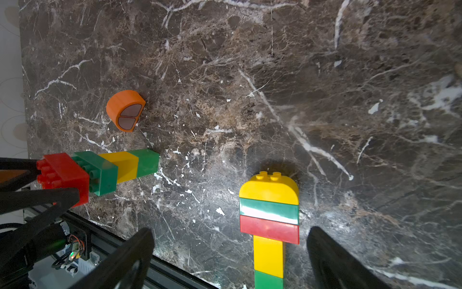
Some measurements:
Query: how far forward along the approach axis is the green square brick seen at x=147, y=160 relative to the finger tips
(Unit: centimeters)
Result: 15.2
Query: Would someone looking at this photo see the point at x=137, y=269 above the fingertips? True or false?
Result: False
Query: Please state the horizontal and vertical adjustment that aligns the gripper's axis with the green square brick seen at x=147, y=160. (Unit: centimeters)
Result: left 13.2 and down 4.7
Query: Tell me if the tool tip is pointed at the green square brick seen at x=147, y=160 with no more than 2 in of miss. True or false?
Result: False
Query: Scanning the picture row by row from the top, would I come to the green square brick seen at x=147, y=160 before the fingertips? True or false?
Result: True
